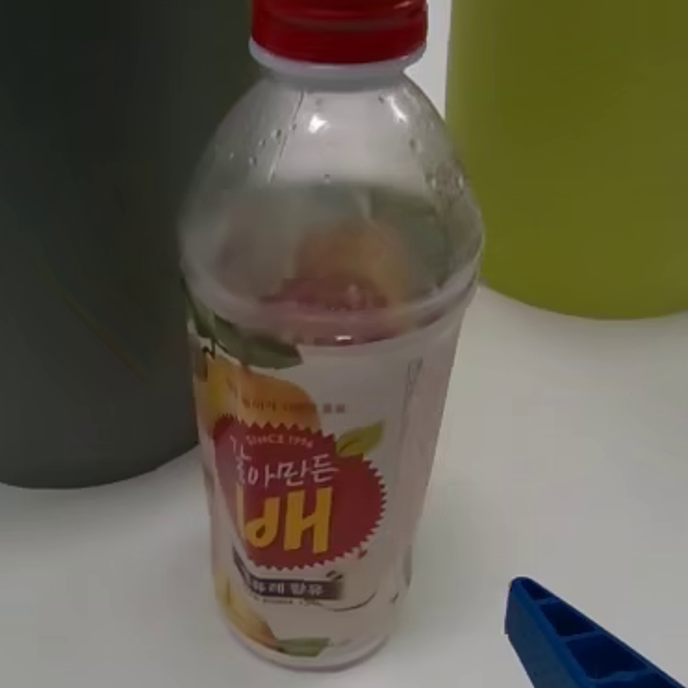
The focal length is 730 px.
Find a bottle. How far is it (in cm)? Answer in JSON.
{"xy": [332, 251], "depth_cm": 13.6}
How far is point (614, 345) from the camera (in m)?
0.344
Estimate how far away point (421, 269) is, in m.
0.139
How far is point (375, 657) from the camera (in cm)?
23.8
